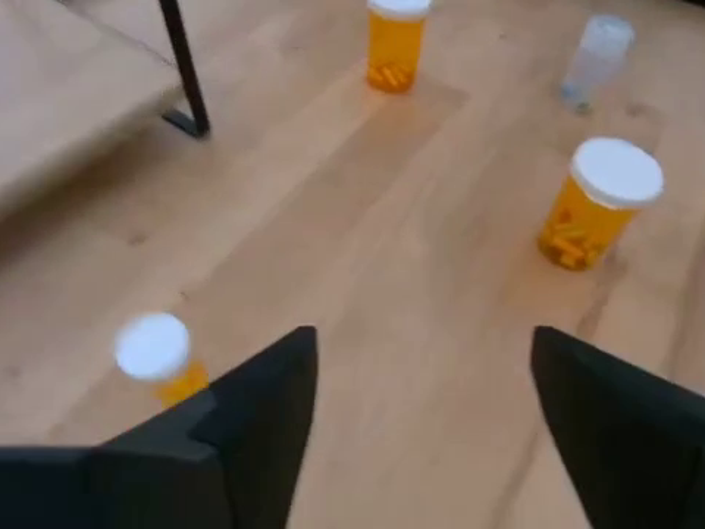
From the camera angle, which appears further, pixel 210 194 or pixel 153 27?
pixel 153 27

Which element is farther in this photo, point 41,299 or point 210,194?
point 210,194

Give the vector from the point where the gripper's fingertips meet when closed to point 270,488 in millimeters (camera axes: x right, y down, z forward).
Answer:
(-29, 16, -32)

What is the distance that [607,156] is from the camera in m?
0.239

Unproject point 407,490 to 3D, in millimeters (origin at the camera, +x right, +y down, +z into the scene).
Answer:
(25, 100, 208)

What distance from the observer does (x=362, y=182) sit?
31.3 cm

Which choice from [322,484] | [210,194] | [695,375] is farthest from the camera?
[210,194]

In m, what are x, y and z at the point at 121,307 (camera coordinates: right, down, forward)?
(-0.121, 0.023, 0.256)

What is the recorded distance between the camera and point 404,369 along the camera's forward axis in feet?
0.789

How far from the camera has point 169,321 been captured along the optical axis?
0.185 meters

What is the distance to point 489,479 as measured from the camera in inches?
8.32

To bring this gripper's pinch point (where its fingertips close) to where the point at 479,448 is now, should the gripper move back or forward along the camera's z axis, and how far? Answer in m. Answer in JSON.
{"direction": "forward", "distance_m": 0.110}

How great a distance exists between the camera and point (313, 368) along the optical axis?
10.3 centimetres

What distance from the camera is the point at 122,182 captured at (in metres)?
0.306

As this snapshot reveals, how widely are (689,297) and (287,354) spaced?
27.7 centimetres

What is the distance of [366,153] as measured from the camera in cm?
32.8

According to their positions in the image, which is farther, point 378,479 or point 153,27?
point 153,27

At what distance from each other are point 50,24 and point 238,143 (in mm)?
141

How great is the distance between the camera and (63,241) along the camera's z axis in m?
0.278

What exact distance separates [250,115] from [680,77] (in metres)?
0.365

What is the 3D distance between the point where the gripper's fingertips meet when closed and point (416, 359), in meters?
0.139

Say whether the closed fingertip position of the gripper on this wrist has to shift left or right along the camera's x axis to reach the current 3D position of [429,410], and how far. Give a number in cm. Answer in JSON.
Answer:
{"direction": "right", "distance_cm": 2.2}

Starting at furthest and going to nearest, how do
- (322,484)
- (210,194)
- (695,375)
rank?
(210,194), (695,375), (322,484)

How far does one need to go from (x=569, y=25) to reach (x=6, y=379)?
0.503 m

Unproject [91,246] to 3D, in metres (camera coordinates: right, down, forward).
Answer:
(-0.148, -0.010, 0.277)

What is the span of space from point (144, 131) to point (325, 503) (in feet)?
0.873

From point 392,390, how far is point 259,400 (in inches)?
6.74
